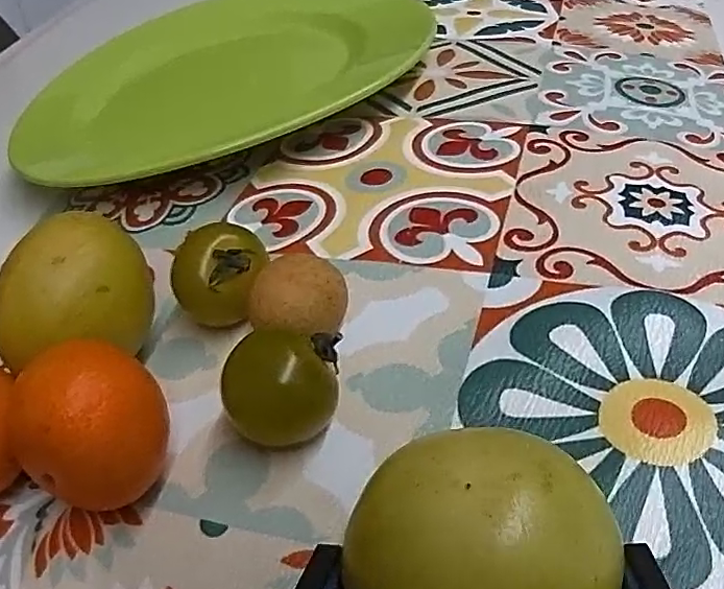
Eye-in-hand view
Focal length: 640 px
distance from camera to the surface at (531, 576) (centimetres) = 8.2
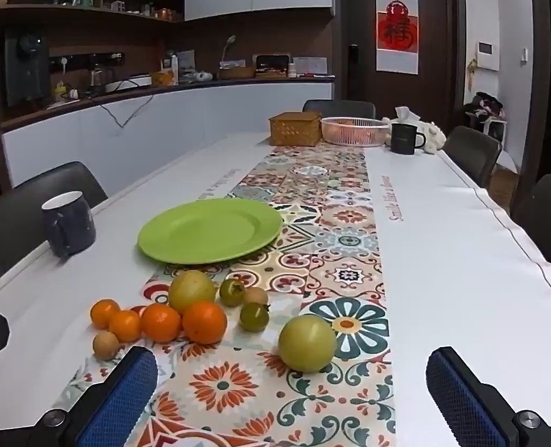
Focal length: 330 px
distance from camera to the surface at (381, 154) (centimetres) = 99.7
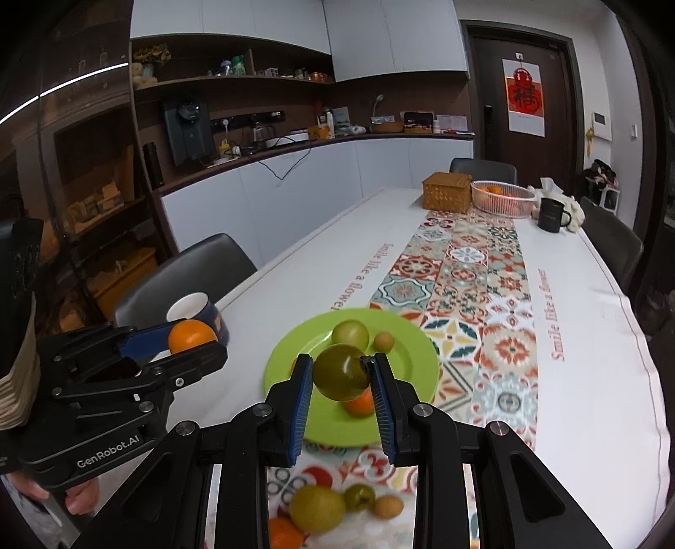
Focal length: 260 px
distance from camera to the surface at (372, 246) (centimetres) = 63.2
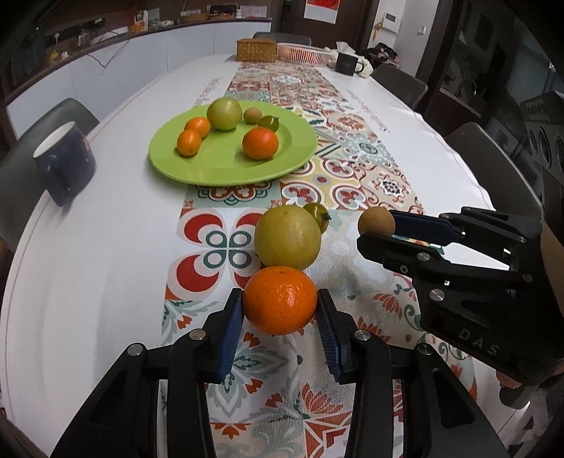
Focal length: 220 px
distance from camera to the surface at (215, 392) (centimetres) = 11.5
